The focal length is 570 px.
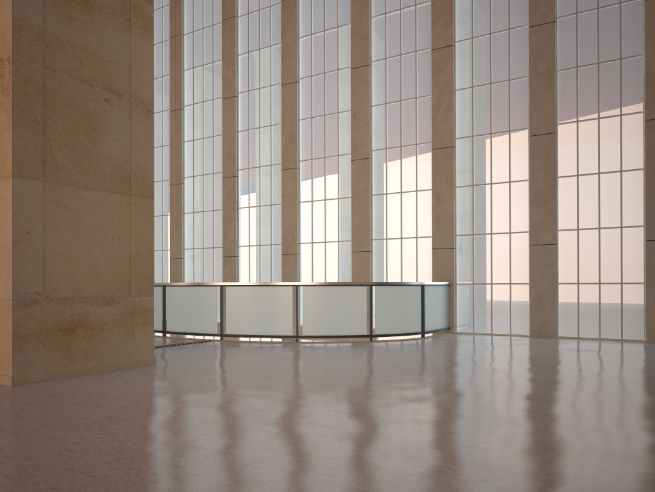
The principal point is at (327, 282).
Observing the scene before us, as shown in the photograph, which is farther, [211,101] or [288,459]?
[211,101]

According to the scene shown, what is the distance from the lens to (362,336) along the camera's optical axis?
16645 mm

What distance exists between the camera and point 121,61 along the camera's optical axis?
11.5 m

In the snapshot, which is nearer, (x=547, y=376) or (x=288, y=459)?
(x=288, y=459)

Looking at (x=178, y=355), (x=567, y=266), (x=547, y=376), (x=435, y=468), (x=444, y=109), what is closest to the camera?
(x=435, y=468)

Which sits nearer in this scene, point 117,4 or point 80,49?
point 80,49

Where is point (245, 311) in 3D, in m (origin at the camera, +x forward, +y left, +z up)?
(16.85, 2.43, -0.85)

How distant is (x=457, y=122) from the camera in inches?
772

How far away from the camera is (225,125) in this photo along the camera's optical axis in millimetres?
25069

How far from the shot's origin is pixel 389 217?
2100 centimetres

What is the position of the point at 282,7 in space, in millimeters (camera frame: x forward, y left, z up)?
(23418, 1866, 11393)

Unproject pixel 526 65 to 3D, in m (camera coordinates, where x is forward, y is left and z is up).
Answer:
(18.40, -6.48, 7.08)

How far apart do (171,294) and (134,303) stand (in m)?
6.59

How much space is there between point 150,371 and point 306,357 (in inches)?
143

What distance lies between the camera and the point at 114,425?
22.3 ft

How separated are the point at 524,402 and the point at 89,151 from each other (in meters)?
8.90

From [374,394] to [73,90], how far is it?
7804mm

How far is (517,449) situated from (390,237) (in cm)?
1558

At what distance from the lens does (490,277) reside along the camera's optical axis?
1901 cm

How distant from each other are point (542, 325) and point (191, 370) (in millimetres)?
11704

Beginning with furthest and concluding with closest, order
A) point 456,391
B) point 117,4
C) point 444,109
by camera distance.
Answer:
1. point 444,109
2. point 117,4
3. point 456,391

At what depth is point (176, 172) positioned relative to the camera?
1051 inches

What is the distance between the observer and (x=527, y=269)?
18.4 meters
